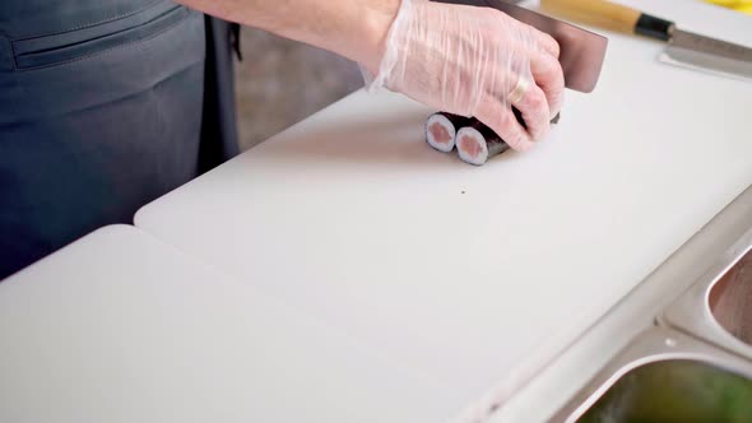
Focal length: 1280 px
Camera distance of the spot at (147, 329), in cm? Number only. 78.6
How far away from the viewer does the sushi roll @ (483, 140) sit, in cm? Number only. 91.2
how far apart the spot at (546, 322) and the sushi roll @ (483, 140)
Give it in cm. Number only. 17.5
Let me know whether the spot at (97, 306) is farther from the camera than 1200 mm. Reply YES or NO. NO.
